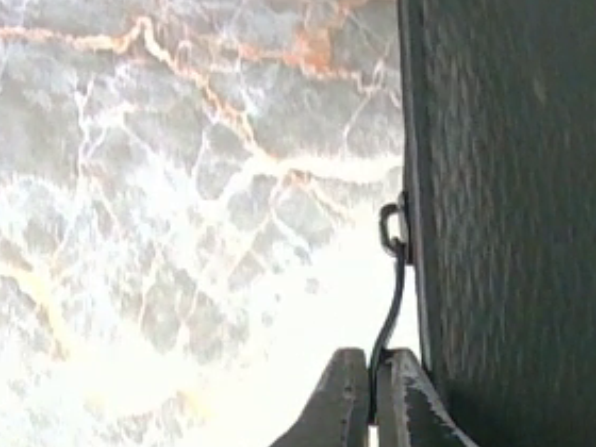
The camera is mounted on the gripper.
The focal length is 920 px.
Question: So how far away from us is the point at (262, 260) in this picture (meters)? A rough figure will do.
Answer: 0.20 meters

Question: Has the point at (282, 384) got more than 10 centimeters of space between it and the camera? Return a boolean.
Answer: True

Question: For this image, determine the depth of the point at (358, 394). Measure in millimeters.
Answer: 117 millimeters

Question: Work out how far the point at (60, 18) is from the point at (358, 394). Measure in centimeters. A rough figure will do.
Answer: 15 centimeters

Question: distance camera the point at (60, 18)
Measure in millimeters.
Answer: 236 millimeters

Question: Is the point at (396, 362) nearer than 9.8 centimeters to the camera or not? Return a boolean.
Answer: False

